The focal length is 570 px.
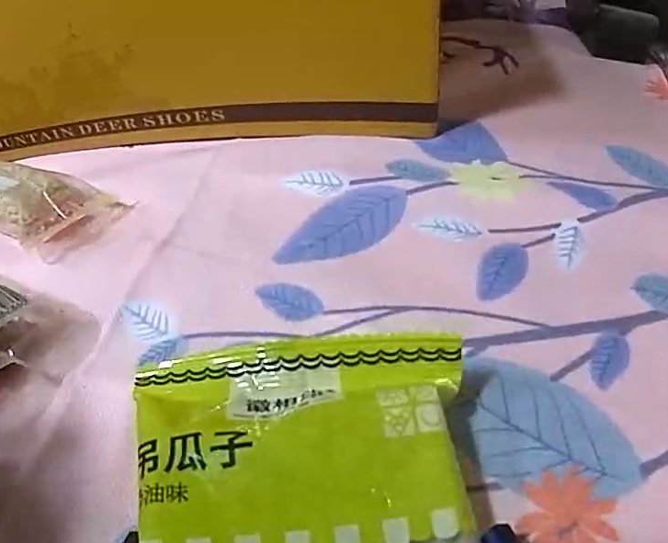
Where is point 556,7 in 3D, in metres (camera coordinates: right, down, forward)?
(0.173, -0.220, 0.393)

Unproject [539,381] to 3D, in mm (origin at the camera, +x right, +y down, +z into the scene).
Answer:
(56, 28, 145)

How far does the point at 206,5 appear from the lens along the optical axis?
7.95 inches

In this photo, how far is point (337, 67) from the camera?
21.8cm

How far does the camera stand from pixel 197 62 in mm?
221

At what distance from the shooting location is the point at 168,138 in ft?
0.820

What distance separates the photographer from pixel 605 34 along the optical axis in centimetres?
30.9

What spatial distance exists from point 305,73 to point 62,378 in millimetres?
149

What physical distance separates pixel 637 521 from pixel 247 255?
0.143 metres

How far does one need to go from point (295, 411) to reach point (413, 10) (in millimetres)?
157

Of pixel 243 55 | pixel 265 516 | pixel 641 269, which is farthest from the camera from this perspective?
pixel 243 55

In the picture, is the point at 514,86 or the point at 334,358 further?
the point at 514,86

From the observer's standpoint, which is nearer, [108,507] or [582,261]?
[108,507]

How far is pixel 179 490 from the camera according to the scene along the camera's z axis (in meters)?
0.104

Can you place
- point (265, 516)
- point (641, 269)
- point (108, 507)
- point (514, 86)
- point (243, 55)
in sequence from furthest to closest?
point (514, 86) > point (243, 55) > point (641, 269) > point (108, 507) > point (265, 516)

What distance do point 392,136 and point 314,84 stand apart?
4.0 cm

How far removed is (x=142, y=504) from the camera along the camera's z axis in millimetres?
101

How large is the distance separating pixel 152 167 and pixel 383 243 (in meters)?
0.112

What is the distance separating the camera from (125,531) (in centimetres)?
12.0

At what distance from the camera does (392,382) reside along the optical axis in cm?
12.2

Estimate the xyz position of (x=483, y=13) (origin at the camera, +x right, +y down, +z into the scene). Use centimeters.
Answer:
(10.5, -19.0, 36.7)

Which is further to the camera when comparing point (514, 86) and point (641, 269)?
point (514, 86)

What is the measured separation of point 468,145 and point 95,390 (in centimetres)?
17.3
